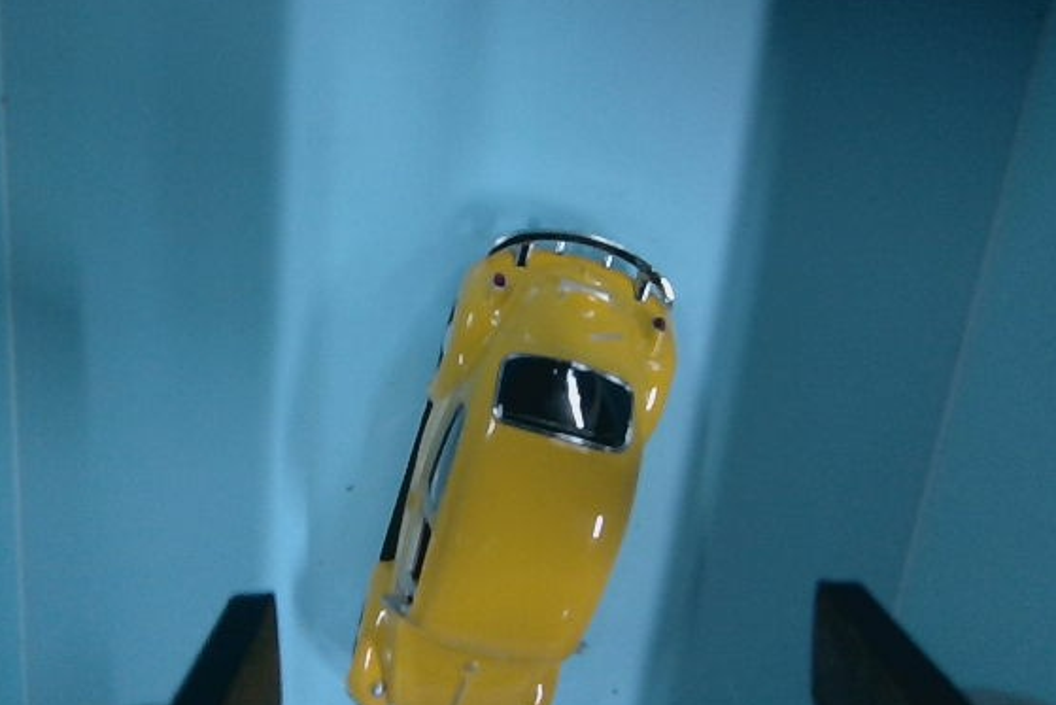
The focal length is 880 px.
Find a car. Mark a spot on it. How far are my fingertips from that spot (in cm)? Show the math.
Where the fingertips would meet: pixel (538, 607), depth ~ 16.0 cm
Car: pixel (556, 367), depth ~ 17.3 cm
Forward = object depth - fingertip depth = 17.3 - 16.0 = 1.3 cm
Right of the fingertips ~ 0.4 cm
Down from the fingertips ~ -4.3 cm
Total distance = sqrt(forward**2 + right**2 + down**2) = sqrt(1.3**2 + 0.4**2 + (-4.3)**2) = 4.5 cm
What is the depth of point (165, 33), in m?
0.181
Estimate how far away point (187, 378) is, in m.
0.201
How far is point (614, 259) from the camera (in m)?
0.198
